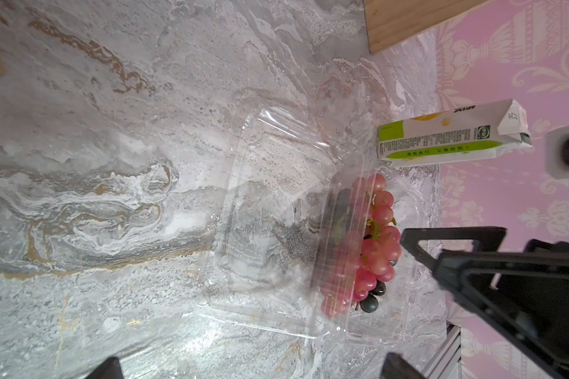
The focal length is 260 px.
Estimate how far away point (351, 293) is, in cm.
25.1
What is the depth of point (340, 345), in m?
0.33
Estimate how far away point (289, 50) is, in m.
0.26
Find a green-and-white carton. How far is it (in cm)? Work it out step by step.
Pixel: (451, 140)
Edge pixels: (448, 111), (457, 161)
Size in pixels = √((457 - 448)² + (161 - 111)²) = 51 px
Real size ≈ 5.4 cm
Distance from the camera = focal length · real size / size in pixels = 260 · 5.4 / 51 = 27.5 cm
